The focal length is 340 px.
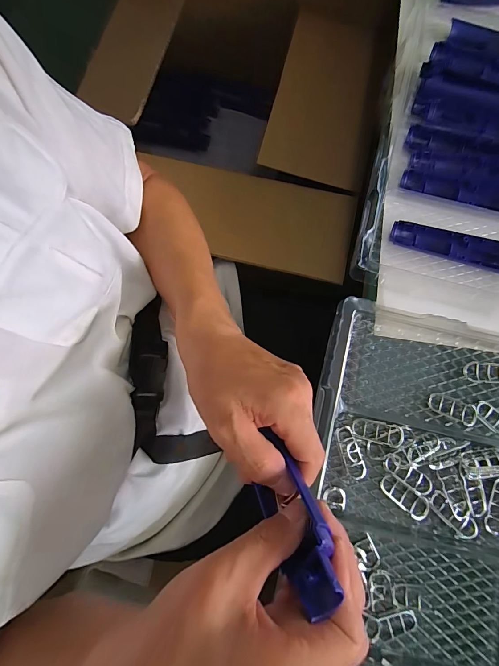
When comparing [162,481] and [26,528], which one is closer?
[26,528]

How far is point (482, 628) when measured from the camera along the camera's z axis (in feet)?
1.02

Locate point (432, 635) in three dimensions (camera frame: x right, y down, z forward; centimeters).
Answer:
(17.6, 28.5, 31.4)

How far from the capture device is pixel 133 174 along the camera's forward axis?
344 millimetres

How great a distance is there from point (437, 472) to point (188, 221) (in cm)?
36.4

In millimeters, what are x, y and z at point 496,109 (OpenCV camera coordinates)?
(319, -287, 382)

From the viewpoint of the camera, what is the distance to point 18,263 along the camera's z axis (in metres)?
0.24

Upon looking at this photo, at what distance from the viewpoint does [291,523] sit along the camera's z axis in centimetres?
20.8

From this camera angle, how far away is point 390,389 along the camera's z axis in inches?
14.01

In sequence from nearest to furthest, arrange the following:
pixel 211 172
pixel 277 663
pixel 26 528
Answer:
pixel 277 663 → pixel 26 528 → pixel 211 172

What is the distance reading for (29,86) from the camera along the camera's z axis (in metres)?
0.23

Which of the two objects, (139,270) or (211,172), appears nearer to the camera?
(139,270)

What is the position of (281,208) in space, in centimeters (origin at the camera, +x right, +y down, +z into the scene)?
(6.5, -22.8, 60.3)

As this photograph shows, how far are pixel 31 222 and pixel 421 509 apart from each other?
1.345 feet

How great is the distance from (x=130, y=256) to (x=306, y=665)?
32.0 cm

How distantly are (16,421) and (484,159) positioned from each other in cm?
54.2

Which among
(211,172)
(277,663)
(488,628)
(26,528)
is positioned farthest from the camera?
(211,172)

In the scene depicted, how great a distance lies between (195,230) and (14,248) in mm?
159

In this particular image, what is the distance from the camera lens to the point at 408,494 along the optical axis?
1.103 feet

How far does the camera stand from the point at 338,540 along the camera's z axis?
20.2 centimetres

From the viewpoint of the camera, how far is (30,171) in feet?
0.72

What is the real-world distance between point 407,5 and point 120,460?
0.69 metres
